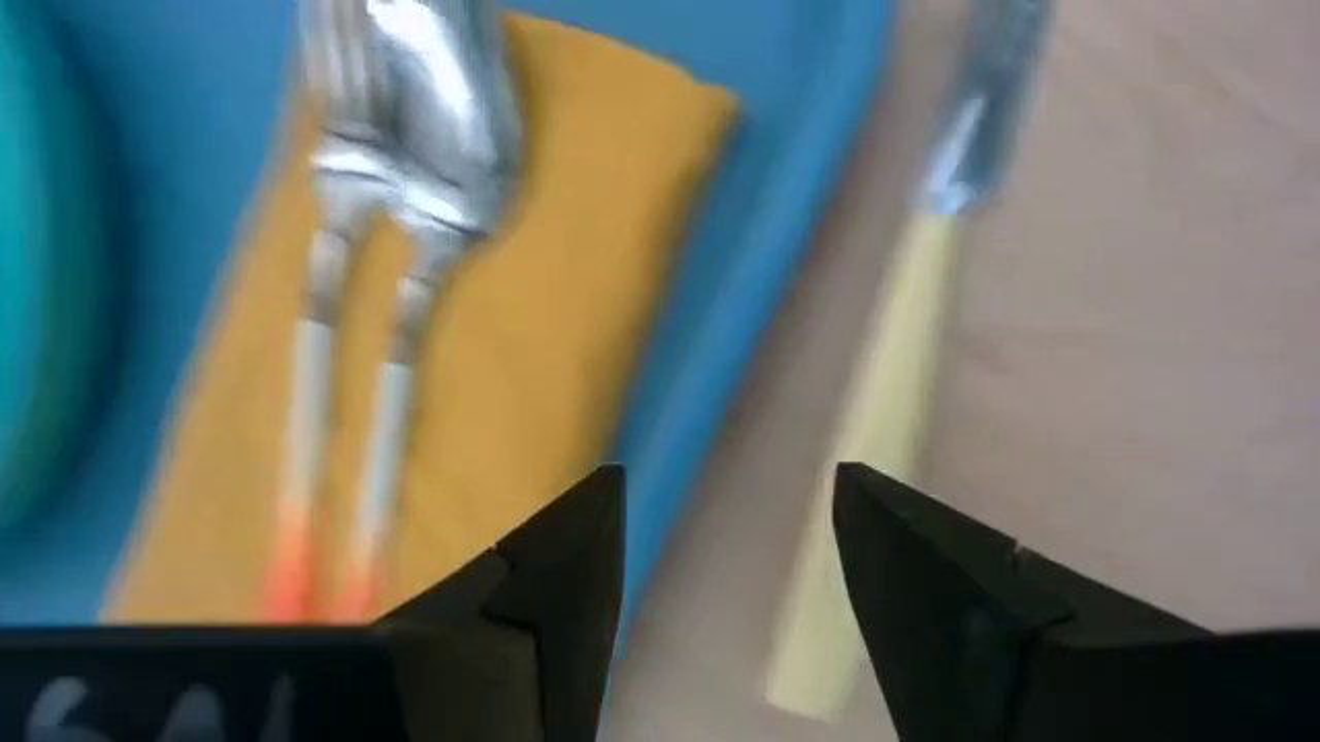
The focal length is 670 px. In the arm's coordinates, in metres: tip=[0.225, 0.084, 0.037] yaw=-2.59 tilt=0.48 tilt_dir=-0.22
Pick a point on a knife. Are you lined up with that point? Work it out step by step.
Knife: at (889, 392)
Spot straight below the gripper: (782, 452)
Offset right in the image ≈ 0.024 m
Offset up in the image ≈ 0.014 m
Image right, in the arm's axes = (cos(yaw), sin(yaw)) = (cos(-2.59), sin(-2.59)) = (-0.852, -0.524)
Image up, in the arm's axes = (-sin(yaw), cos(yaw)) = (0.524, -0.852)
Move = offset right × image right + offset up × image up = 0.024 × (-0.852, -0.524) + 0.014 × (0.524, -0.852) = (-0.013, -0.025) m
Goal = tip + move = (0.225, 0.084) + (-0.013, -0.025) = (0.212, 0.059) m
Length of the move = √((-0.013)² + (-0.025)²) = 0.028 m
Lined up (within 0.02 m)? 0.028 ≥ 0.02, so no
